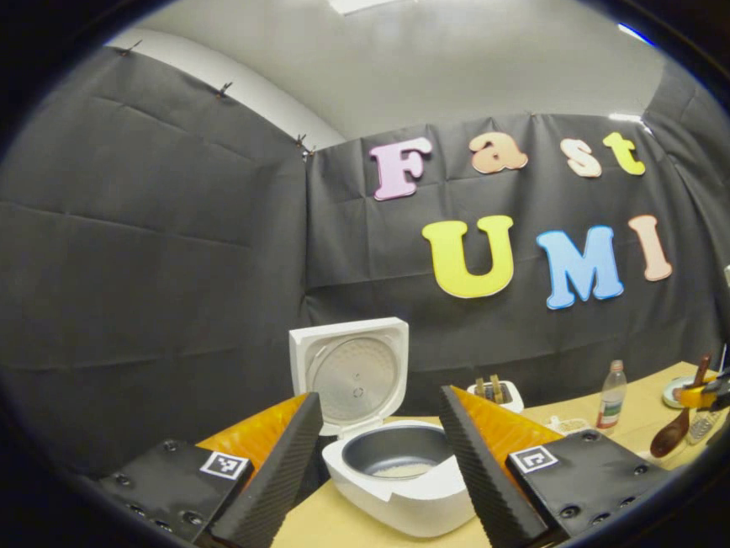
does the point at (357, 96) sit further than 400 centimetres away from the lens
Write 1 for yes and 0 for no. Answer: 0
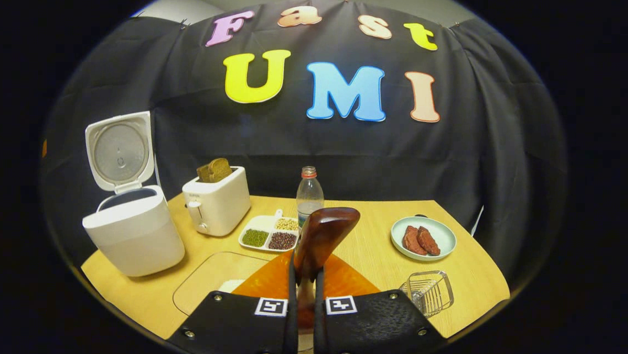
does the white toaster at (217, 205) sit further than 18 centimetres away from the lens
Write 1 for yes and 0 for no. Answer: 1
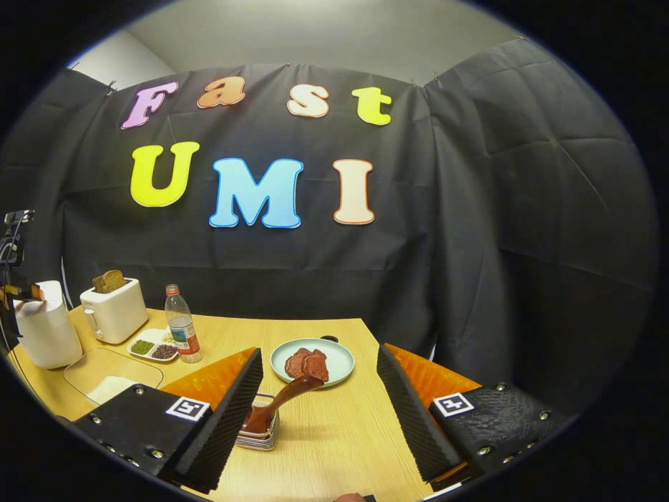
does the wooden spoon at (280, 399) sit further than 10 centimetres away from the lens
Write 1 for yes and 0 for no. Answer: 1
